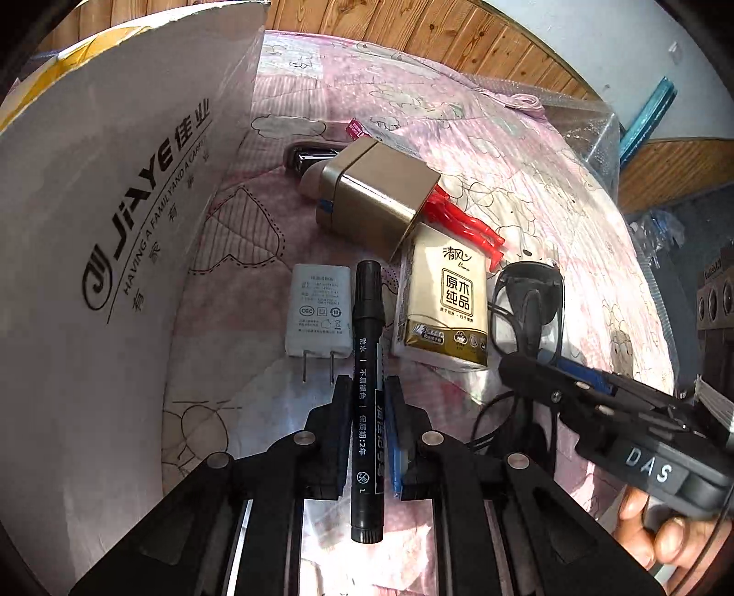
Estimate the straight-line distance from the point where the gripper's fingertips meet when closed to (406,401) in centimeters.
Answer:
2.7

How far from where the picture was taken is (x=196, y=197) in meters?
0.122

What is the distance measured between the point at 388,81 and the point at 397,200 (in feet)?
1.180

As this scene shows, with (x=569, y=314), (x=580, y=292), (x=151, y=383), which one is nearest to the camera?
(x=151, y=383)

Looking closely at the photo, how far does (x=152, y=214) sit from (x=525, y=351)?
8.20 inches

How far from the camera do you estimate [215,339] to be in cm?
12.4

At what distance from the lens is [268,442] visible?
113 mm

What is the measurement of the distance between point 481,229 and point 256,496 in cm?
22.8

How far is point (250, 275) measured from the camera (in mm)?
143

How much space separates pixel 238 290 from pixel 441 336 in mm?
107

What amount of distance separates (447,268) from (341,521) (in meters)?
0.143

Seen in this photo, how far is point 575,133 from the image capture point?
0.580 metres

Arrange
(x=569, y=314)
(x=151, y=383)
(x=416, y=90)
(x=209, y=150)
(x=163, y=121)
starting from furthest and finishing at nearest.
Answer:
(x=416, y=90) → (x=569, y=314) → (x=209, y=150) → (x=151, y=383) → (x=163, y=121)

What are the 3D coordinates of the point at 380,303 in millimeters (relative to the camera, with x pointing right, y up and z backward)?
(7, 4, -135)

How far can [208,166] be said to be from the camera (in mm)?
126

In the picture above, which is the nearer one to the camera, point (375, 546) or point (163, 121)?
point (163, 121)

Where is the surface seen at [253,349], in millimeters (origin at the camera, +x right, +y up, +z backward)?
(-55, -19, -129)

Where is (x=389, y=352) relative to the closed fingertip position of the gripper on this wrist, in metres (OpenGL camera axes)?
(0.012, 0.013, -0.018)

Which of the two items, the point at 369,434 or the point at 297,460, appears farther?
the point at 369,434

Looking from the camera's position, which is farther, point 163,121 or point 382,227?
point 382,227

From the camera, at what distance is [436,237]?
0.159 meters

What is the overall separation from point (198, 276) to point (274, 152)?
11.9cm

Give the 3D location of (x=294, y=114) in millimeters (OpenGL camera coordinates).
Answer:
(-70, 190, -218)

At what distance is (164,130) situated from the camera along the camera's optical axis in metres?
0.067

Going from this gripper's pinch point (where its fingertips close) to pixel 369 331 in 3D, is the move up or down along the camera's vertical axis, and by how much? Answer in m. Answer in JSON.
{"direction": "up", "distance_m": 0.025}

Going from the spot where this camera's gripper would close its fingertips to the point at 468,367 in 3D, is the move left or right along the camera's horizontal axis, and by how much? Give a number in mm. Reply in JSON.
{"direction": "right", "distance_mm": 54}

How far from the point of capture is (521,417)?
0.448 feet
